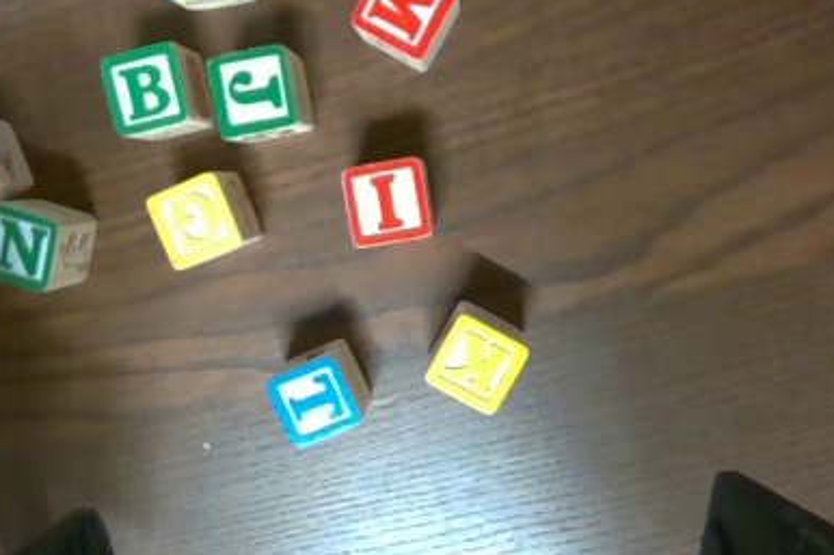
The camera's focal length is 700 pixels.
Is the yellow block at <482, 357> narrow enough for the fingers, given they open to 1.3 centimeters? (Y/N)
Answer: N
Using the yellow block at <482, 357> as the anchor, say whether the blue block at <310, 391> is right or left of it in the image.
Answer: left
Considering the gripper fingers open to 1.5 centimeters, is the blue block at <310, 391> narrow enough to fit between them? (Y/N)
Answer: N
